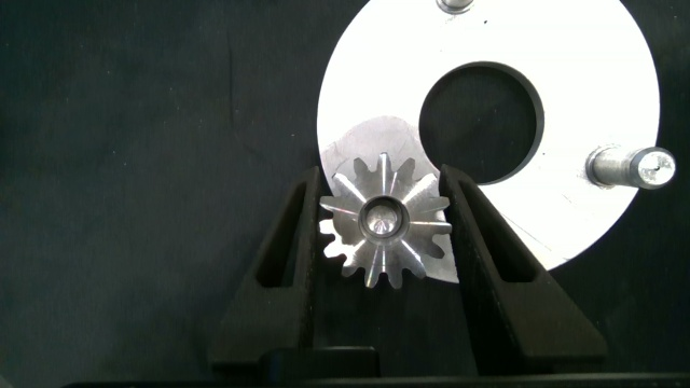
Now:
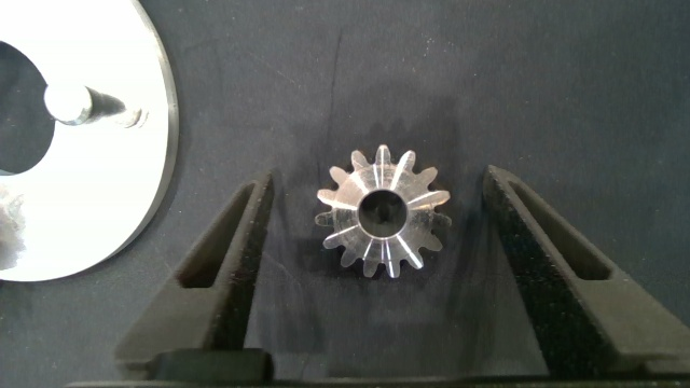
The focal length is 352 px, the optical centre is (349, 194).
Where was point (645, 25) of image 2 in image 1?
out of view
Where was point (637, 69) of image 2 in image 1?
out of view
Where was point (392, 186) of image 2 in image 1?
moved
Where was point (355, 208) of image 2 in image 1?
moved
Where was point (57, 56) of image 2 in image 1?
[563, 101]
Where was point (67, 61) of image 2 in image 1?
[570, 108]
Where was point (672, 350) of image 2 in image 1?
on the gripper
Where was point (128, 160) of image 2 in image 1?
[582, 208]
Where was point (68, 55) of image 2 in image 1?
[574, 103]
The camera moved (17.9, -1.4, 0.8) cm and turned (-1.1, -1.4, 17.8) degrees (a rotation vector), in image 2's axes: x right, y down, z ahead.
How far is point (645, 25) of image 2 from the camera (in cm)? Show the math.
Same point in image 1: out of view, so can't triangulate
Estimated depth ≈ 11.5 cm
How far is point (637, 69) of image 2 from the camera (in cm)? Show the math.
Same point in image 1: out of view, so can't triangulate
Estimated depth ≈ 11.8 cm
